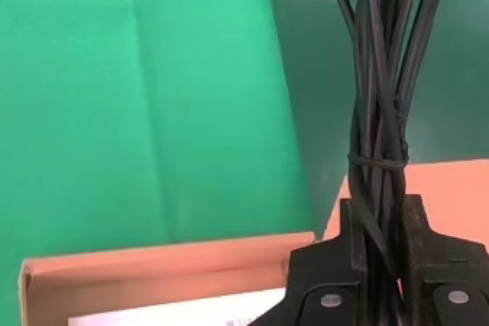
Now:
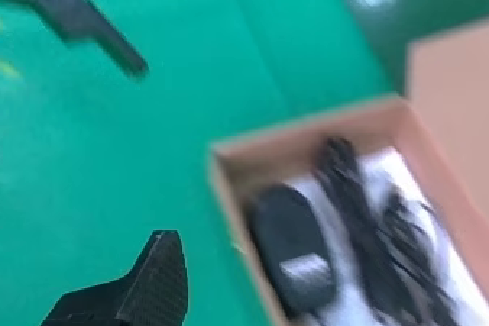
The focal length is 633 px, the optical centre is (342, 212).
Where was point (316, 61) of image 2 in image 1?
[213, 119]
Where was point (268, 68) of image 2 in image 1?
[145, 113]
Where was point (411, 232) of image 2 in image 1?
out of view
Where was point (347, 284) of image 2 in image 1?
out of view
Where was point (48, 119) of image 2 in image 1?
out of view
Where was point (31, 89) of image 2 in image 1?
out of view
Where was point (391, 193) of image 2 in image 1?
out of view
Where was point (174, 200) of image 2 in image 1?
out of view
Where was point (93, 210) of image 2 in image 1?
out of view
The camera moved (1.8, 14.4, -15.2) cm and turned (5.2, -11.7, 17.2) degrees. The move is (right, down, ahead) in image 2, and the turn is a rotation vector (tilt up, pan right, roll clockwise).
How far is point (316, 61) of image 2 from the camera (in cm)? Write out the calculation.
In image 1: (213, 119)
Lens distortion: small
Without the rotation = (213, 119) rotated by (-5.2, 11.7, -17.2) degrees = (330, 200)
Disparity in y = 200 - 61 = 139 px
Pixels from centre = 200 - 212 = -12 px
Depth = (focal length * move down - pixels from centre * move ahead) / disparity = (633 * 14.4 - (-12) * (-15.2)) / 139 = (9115.2 - 182.4) / 139 = 8932.8 / 139 = 64.3 cm
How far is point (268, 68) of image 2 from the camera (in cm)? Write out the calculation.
In image 1: (145, 113)
Lens distortion: small
Without the rotation = (145, 113) rotated by (-5.2, 11.7, -17.2) degrees = (268, 214)
Disparity in y = 214 - 68 = 146 px
Pixels from centre = 214 - 212 = 2 px
Depth = (focal length * move down - pixels from centre * move ahead) / disparity = (633 * 14.4 - 2 * (-15.2)) / 146 = (9115.2 - (-30.4)) / 146 = 9145.6 / 146 = 62.6 cm
